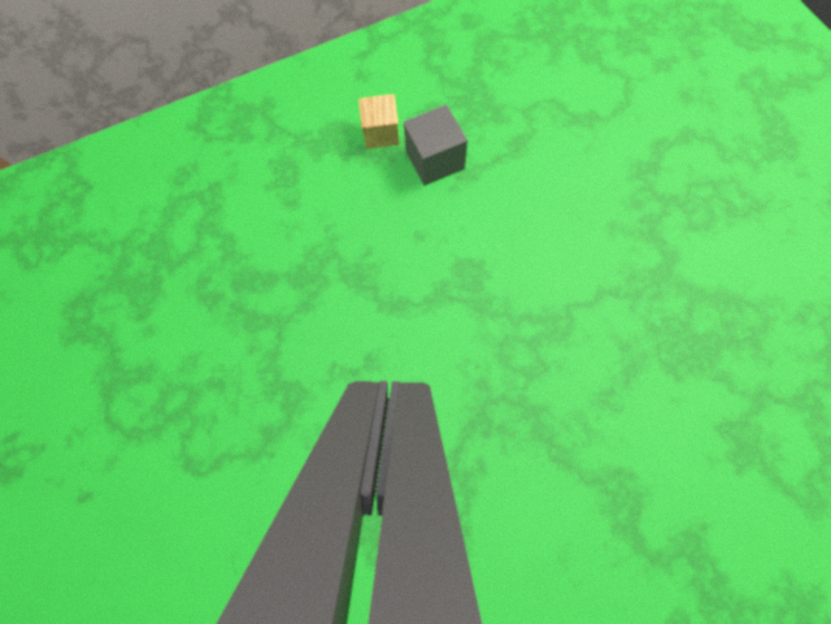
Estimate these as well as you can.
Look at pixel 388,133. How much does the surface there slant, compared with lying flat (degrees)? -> About 90°.
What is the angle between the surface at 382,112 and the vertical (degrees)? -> About 90°.
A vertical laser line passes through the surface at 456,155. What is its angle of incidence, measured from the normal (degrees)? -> About 90°.
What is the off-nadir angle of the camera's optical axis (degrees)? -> About 19°.
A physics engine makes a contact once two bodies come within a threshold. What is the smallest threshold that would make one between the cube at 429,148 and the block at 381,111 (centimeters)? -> About 0.8 centimetres.
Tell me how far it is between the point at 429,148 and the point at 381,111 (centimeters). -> About 6.0 centimetres.
